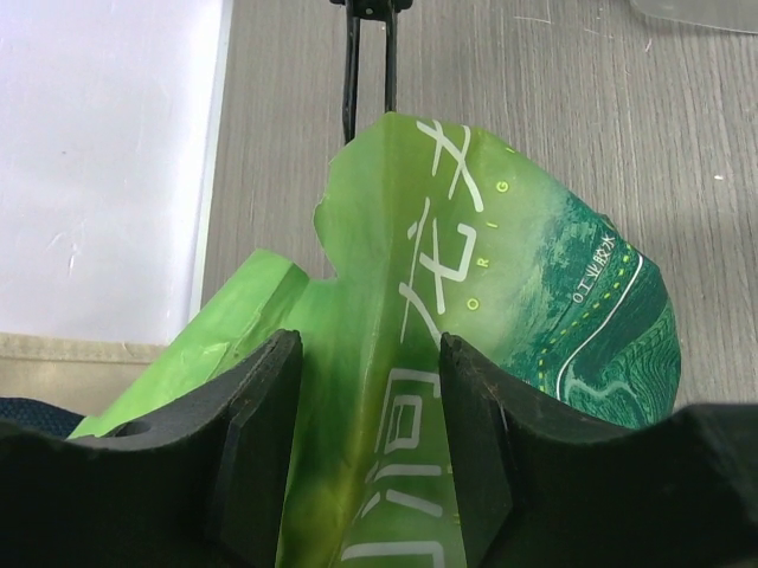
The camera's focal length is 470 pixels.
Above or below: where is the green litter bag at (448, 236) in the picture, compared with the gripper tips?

above

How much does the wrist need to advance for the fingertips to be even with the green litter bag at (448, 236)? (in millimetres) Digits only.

29

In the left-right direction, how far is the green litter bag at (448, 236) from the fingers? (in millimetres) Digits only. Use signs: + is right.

26

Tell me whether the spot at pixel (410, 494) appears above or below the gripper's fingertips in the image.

below

